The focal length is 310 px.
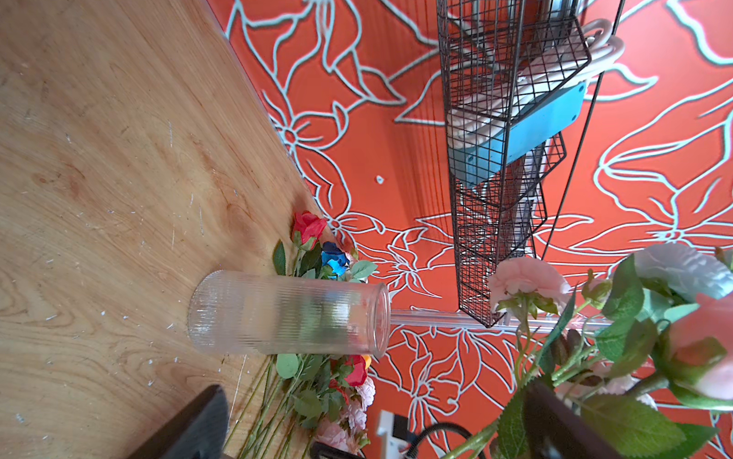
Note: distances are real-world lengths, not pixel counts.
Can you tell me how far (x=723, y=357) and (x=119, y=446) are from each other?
1.339 feet

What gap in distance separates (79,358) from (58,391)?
21mm

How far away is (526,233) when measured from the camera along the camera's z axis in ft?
1.887

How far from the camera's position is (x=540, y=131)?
0.340m

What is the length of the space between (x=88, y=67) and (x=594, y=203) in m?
0.684

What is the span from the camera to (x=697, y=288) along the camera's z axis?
20.8 cm

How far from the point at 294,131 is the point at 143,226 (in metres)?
0.292

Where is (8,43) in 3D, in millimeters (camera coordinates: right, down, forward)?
(-232, -112, 203)

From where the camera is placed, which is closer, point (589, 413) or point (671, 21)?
point (589, 413)

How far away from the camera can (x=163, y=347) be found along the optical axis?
303mm

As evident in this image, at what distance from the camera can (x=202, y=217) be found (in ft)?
1.143

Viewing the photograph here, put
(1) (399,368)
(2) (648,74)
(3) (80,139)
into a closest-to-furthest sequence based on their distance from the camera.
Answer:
(3) (80,139)
(2) (648,74)
(1) (399,368)

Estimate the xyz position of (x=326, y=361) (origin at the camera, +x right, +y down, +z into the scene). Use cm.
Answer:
(-7.1, 22.1, 56.2)

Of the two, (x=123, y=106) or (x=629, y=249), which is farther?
(x=629, y=249)

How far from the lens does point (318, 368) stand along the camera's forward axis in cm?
55.3

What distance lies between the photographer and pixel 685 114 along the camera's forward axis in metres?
0.389

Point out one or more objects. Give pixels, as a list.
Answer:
- clear ribbed glass [288,313]

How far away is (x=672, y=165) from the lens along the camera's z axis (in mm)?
450
